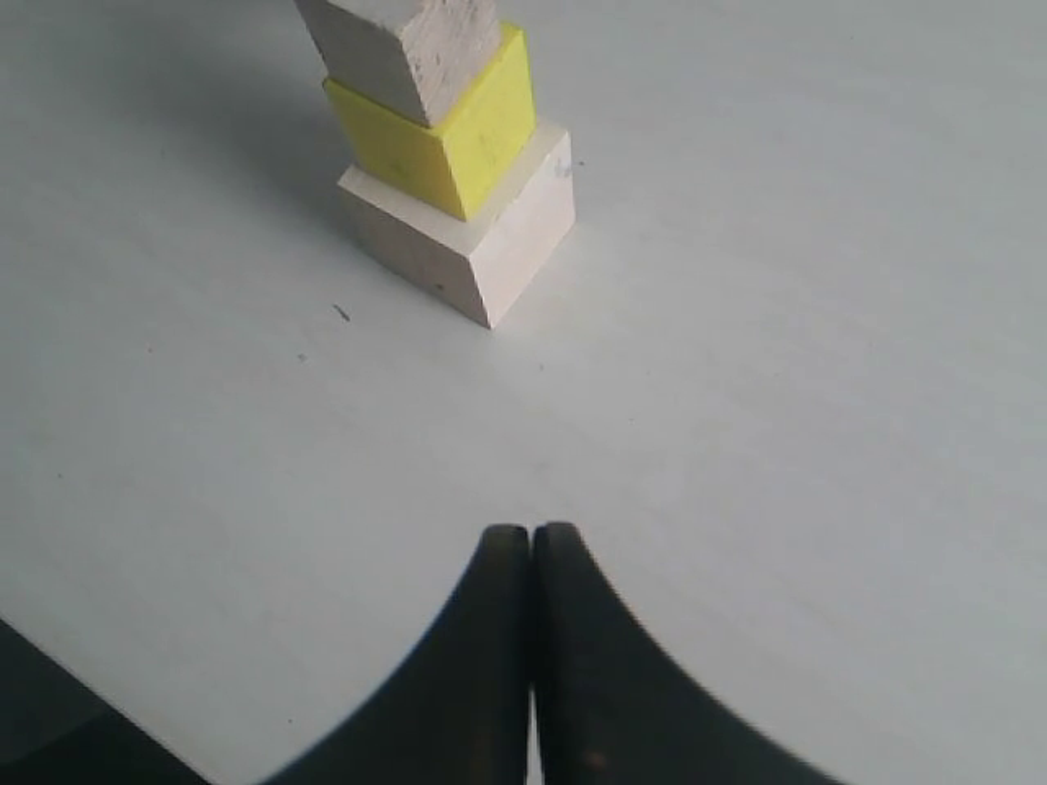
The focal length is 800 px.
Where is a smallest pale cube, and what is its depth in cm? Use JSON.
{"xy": [478, 262], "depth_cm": 36.6}
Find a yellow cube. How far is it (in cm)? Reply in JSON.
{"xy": [449, 164], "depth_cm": 32.3}
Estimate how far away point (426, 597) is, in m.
0.38
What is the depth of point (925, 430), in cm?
38.5
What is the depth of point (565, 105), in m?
0.48
